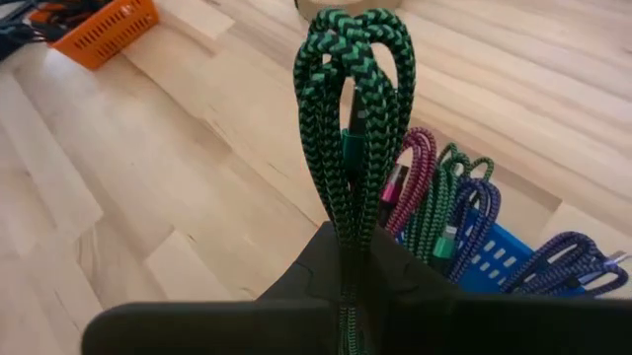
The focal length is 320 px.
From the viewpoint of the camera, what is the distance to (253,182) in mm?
310

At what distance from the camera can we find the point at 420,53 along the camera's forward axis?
0.339 m

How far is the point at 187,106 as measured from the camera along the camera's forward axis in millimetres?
377

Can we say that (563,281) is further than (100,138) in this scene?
No

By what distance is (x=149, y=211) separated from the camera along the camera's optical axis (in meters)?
0.320

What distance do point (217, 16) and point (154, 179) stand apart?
256mm

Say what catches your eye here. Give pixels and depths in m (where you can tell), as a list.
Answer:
- basket (495,258): 0.181 m
- coiled green braided cable (356,99)

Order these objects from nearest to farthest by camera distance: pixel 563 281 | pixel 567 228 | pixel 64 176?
pixel 563 281 < pixel 567 228 < pixel 64 176

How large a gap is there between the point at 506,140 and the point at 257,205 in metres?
0.228

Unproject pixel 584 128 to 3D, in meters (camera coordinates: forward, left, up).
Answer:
(0.266, -0.228, 0.043)

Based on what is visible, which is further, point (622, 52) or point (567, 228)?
point (622, 52)

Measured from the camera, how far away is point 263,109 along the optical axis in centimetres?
35.0

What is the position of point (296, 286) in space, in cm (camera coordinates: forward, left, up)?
(6.2, 0.3, -2.1)

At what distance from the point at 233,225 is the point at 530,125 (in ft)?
0.914

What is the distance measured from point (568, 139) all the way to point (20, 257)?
53.4cm

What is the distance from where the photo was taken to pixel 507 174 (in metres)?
0.262

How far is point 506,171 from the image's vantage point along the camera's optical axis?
0.866 ft

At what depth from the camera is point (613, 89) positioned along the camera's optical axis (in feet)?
0.907
